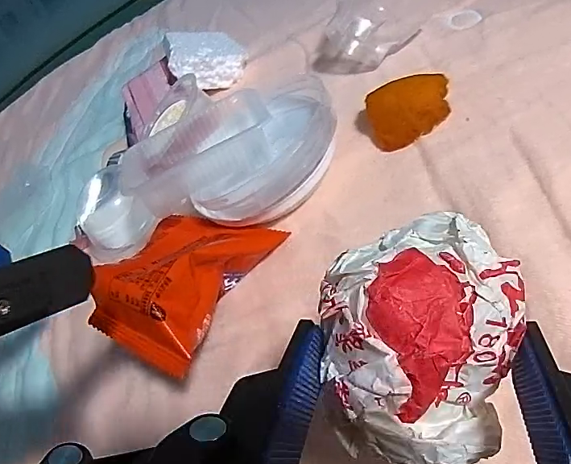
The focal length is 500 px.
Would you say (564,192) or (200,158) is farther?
(200,158)

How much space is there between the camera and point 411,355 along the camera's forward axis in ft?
0.32

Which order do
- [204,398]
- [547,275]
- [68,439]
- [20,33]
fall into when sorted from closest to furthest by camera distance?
[547,275] < [204,398] < [68,439] < [20,33]

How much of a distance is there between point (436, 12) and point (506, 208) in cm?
19.1

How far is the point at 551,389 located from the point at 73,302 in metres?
0.14

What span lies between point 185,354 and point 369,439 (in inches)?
4.16

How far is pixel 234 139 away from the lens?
11.33 inches

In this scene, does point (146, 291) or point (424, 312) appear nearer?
point (424, 312)

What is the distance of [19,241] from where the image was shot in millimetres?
422

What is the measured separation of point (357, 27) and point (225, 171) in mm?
122

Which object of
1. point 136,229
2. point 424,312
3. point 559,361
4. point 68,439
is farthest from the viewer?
point 136,229

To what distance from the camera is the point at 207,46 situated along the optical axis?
0.37 metres

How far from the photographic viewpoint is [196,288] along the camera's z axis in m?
0.22

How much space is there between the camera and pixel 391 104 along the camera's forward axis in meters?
0.25

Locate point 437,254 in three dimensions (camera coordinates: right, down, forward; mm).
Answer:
(35, 5, 110)

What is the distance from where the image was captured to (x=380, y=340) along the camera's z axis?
0.10m

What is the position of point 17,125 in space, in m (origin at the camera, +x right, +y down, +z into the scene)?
(-0.400, -0.142, 0.636)

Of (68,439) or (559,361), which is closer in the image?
(559,361)

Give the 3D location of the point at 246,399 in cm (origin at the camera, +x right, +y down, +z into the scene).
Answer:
(-0.9, 3.2, 9.2)

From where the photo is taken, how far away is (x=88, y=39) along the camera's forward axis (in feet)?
2.29

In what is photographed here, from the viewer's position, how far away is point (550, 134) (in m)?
0.21

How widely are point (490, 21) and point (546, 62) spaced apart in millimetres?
65

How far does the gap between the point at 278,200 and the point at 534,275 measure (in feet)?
0.42
